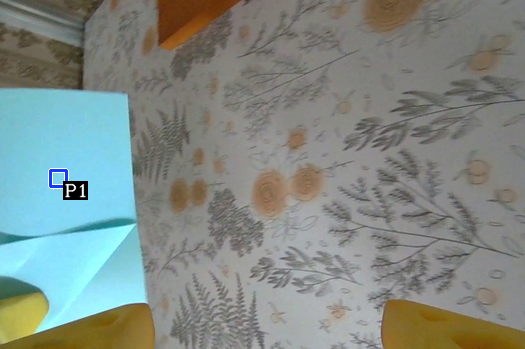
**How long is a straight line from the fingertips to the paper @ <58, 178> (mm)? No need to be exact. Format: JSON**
{"answer_mm": 204}

